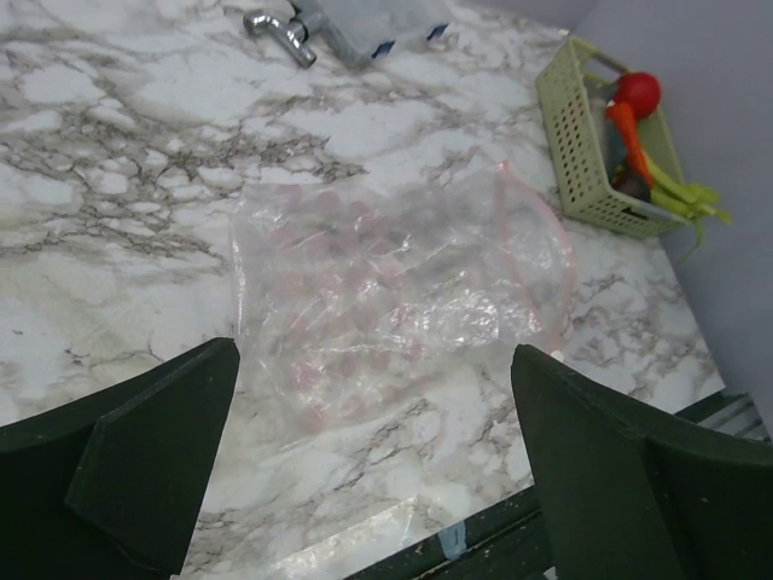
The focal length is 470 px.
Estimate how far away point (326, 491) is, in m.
0.39
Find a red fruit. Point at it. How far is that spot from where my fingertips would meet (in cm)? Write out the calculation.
Where the fingertips would meet: at (369, 355), depth ≈ 14.9 cm
Red fruit: at (637, 90), depth ≈ 75.8 cm
Ahead = object depth - fingertip depth = 75.8 - 14.9 = 60.9 cm
Right of the fingertips ≈ 40.7 cm
Down from the fingertips ≈ -35.2 cm
Total distance = √(ahead² + right² + down²) = √(60.9² + 40.7² + (-35.2)²) = 81.3 cm
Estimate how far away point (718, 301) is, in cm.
77.6
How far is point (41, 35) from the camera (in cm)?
40.7
